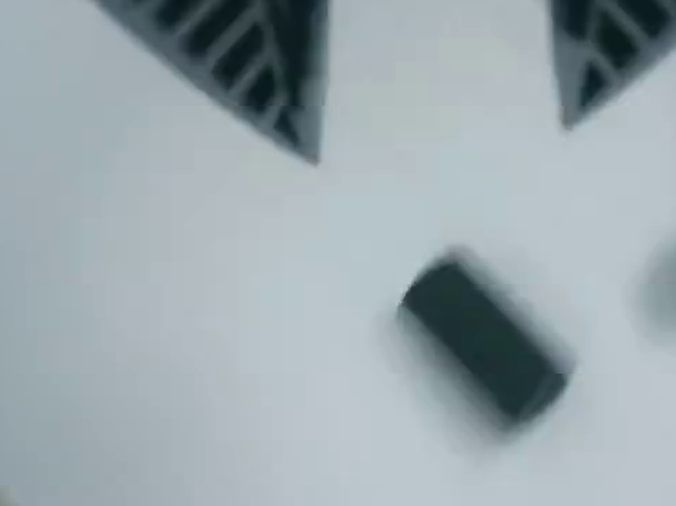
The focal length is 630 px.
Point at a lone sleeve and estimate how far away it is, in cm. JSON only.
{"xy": [485, 342], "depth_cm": 25.1}
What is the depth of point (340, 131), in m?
0.261
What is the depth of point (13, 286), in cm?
25.4
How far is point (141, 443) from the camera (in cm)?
26.9
